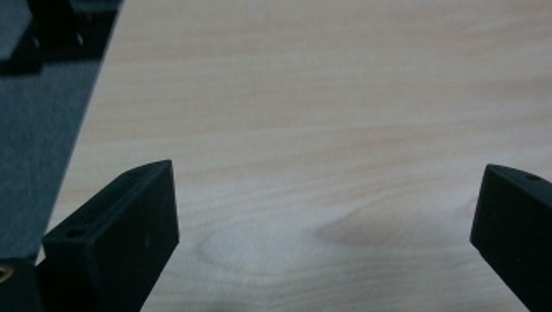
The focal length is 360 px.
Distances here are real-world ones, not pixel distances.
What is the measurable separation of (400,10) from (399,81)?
6.4 centimetres

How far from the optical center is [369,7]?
0.22 meters

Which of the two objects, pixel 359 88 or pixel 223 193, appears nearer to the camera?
pixel 223 193

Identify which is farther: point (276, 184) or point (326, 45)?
point (326, 45)

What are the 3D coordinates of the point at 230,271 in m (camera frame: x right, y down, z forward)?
(-0.015, 0.039, 0.121)

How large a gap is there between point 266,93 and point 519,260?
0.13 m

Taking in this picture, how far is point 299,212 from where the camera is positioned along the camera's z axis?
13.4 cm

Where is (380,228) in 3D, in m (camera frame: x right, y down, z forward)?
(0.038, 0.026, 0.127)

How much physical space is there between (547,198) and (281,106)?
0.12 m

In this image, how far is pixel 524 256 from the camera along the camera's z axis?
76 millimetres

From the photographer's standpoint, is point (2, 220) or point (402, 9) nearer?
point (402, 9)

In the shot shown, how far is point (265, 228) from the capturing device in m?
0.13

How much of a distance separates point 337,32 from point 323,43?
0.045 feet

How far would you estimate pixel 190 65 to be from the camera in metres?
0.19

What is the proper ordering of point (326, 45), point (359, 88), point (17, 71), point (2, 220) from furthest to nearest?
point (17, 71) > point (2, 220) > point (326, 45) > point (359, 88)

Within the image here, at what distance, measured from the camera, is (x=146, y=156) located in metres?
0.15

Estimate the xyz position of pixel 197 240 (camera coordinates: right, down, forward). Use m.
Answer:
(-0.028, 0.030, 0.129)

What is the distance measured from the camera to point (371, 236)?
0.13m

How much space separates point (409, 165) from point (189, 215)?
0.09m

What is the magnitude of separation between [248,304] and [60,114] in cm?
108.6

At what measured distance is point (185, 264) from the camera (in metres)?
0.12

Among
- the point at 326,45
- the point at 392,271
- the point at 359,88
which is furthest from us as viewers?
the point at 326,45

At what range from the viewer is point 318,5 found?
0.722 ft
